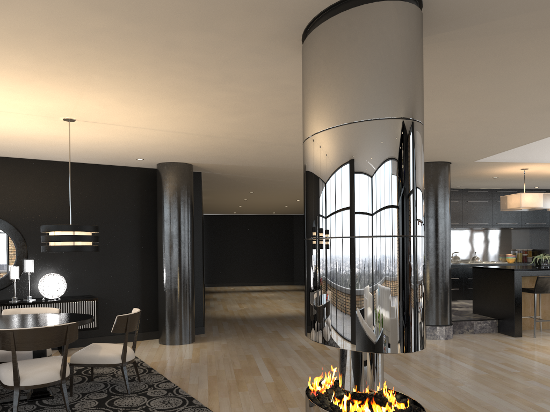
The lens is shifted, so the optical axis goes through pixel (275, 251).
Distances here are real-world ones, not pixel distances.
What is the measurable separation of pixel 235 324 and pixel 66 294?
3141 millimetres

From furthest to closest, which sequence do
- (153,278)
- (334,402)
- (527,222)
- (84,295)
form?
1. (527,222)
2. (153,278)
3. (84,295)
4. (334,402)

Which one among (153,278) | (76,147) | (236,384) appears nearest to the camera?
(236,384)

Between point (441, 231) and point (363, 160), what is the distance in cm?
528

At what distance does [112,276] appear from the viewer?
286 inches

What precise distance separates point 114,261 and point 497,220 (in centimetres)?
830

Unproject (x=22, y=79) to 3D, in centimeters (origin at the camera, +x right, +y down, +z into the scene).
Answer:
(-192, -131, 360)

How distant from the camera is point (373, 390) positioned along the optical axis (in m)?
2.59

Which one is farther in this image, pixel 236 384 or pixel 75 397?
pixel 236 384

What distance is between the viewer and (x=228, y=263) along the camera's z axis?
1803 centimetres

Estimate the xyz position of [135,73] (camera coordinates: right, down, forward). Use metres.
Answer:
(-1.03, -1.32, 3.50)

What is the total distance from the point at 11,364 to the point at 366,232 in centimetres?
343

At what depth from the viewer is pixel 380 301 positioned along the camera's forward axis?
7.86 feet

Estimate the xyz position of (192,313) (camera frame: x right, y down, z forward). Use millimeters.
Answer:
(-1266, 942, 7236)

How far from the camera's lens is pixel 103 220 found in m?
7.19

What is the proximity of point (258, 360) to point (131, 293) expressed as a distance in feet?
8.30

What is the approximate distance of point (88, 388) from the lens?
15.9ft

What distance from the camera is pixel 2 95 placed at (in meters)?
3.97

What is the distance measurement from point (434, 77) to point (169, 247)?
181 inches

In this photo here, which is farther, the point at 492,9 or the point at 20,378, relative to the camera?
the point at 20,378

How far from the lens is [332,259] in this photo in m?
2.56

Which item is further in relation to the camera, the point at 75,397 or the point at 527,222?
the point at 527,222

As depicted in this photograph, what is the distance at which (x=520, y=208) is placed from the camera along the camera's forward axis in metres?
7.75
